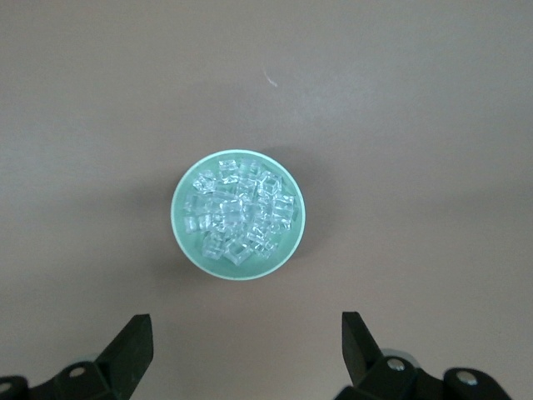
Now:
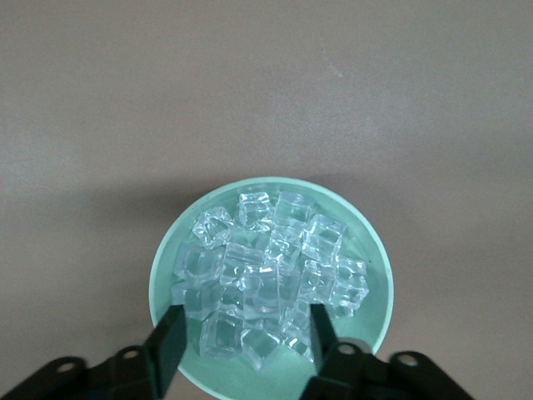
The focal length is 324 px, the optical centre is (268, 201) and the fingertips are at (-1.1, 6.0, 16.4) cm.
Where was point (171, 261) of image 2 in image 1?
[182, 202]
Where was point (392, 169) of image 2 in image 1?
[312, 141]
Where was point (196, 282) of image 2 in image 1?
[197, 213]
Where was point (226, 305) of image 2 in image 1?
[215, 225]
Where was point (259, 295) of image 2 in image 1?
[231, 216]
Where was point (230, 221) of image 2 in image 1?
[214, 177]
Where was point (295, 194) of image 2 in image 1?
[250, 159]
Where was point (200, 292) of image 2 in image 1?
[199, 218]
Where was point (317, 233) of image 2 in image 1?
[265, 182]
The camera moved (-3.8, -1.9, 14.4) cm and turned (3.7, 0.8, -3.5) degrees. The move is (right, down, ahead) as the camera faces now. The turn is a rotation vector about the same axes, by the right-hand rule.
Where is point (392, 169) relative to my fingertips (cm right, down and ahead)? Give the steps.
Match in image 1: (312, 141)
Lens distortion: small
Corrected for the turn = (312, 141) rotated by (-3.7, -0.8, 3.5) degrees = (310, 165)
Shift in x = 310 - 392 = -82 px
Pixels from centre = 310 - 268 = 42 px
Depth = (focal length · move right - pixels from centre · move ahead) / shift = (324 · (-3.8) - 42 · 14.4) / (-82) = (-1231.2 - 604.8) / (-82) = -1836 / (-82) = 22.4 cm
Right of the camera = (x - centre x) · depth / focal length = (392 - 268) · 22.4 / 324 = 8.6 cm
Down from the camera = (y - centre y) · depth / focal length = (169 - 201) · 22.4 / 324 = -2.2 cm
From the fingertips = (right, down, depth) - fingertips = (8.6, -2.2, 22.4) - (-1.1, 6.0, 16.4) = (9.7, -8.2, 6.0) cm
Is that point where the fingertips would close? no
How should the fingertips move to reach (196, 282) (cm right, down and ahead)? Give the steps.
Match in image 1: (197, 213)
Lens distortion: small
Corrected for the turn = (197, 213) rotated by (-3.7, -0.8, 3.5) degrees = (191, 230)
Shift in y = 230 - 282 = -52 px
Pixels from centre = 230 - 201 = 29 px
Depth = (focal length · move down - pixels from centre · move ahead) / shift = (324 · (-1.9) - 29 · 14.4) / (-52) = (-615.6 - 417.6) / (-52) = -1033.2 / (-52) = 19.9 cm
Right of the camera = (x - centre x) · depth / focal length = (196 - 268) · 19.9 / 324 = -4.4 cm
Down from the camera = (y - centre y) · depth / focal length = (282 - 201) · 19.9 / 324 = 5.0 cm
From the fingertips = (right, down, depth) - fingertips = (-4.4, 5.0, 19.9) - (-1.1, 6.0, 16.4) = (-3.3, -1.0, 3.5) cm
Is that point where the fingertips would close? no
